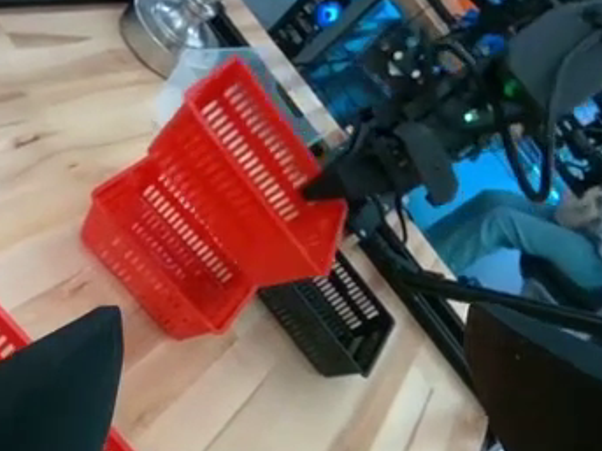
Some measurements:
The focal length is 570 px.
- Along the viewing direction, how far away is the spot at pixel 348,402 in centimeters?
- 61 cm
- Find the distance between the spot at pixel 160,262 and the camera. Report lengths in centimeters.
- 48 cm
- How far into the scene is the spot at pixel 374,209, counting from the camera in centimeters?
- 82 cm
- How much farther off is the spot at pixel 385,250 than the spot at pixel 171,402 in centimeters?
- 35 cm
- Judging from the image, how far is the spot at pixel 374,209 from the spot at pixel 171,402 in centimeters?
- 46 cm
